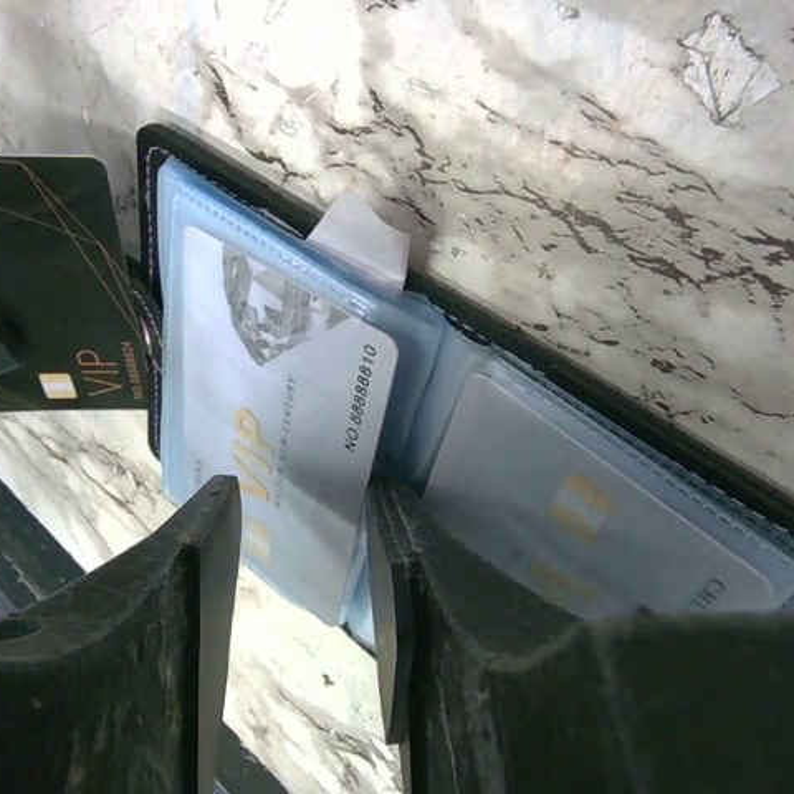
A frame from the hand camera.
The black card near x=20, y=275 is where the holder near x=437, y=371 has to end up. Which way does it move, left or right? left
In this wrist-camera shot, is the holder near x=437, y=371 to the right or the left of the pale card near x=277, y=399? right
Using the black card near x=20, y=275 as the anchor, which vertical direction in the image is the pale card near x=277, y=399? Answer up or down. down
